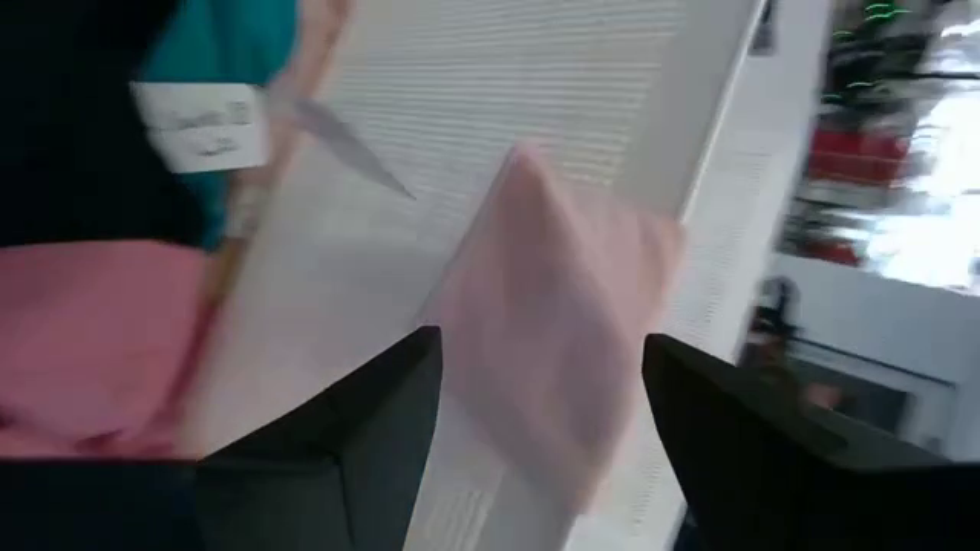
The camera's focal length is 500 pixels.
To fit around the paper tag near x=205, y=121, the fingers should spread 4.6 cm.
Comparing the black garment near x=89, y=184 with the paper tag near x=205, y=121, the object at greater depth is the paper tag.
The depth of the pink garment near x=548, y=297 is 14.6 cm.
